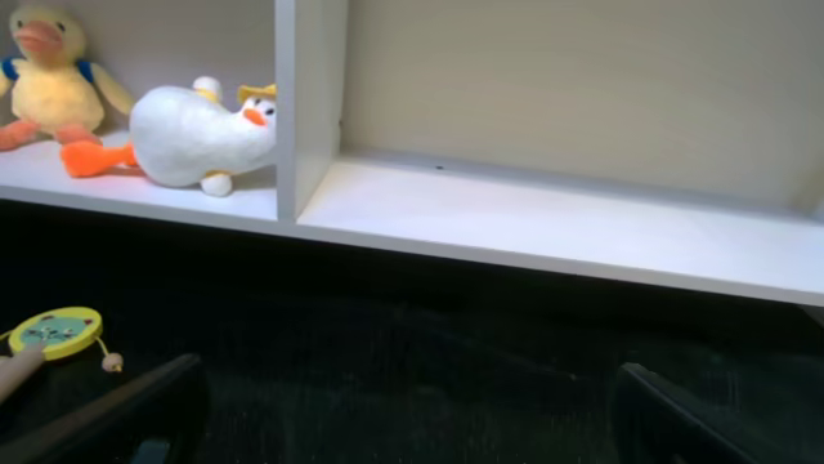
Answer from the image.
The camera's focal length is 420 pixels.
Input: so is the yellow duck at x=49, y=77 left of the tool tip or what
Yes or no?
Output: yes
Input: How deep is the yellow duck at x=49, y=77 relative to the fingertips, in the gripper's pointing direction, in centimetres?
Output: 31.1
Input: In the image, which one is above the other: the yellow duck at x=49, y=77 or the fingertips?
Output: the yellow duck at x=49, y=77
